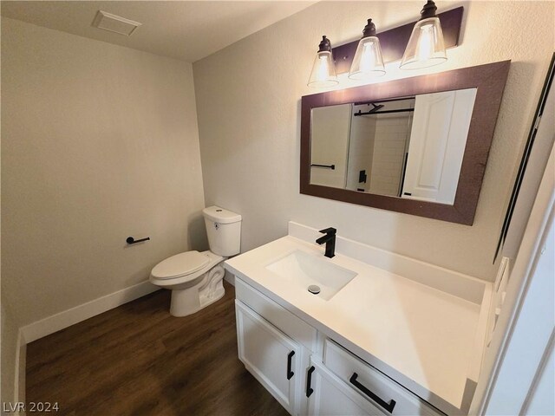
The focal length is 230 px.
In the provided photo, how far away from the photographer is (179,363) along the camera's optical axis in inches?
61.9

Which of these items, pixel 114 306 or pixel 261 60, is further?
pixel 114 306

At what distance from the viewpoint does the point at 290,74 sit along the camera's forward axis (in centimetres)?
140

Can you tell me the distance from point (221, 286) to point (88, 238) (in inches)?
45.9

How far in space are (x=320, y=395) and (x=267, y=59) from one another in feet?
6.07

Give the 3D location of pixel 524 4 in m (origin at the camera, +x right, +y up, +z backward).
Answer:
(0.79, 0.65, -0.75)

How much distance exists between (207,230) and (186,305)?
0.67 m

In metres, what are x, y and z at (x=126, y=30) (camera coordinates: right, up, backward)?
(-0.99, 1.16, -1.53)

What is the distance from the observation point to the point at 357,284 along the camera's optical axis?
3.53 feet

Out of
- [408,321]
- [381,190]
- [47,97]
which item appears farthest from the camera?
[47,97]

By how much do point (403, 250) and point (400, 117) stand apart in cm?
62

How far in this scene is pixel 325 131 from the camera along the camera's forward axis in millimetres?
1324

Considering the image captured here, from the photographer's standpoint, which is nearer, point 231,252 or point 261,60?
point 261,60

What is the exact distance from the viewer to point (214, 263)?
81.4 inches

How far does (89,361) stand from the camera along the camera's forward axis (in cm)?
159

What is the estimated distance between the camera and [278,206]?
1690 mm

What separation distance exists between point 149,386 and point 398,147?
1.95m

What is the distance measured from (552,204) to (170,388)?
1.86 m

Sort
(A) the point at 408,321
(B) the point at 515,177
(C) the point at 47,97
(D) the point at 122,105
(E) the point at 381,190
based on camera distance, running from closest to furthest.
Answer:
(B) the point at 515,177
(A) the point at 408,321
(E) the point at 381,190
(C) the point at 47,97
(D) the point at 122,105

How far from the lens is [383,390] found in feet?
2.42

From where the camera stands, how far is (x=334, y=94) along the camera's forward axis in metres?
1.22

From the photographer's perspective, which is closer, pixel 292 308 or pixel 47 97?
pixel 292 308

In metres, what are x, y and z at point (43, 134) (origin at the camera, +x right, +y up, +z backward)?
(-1.57, 0.49, -1.57)
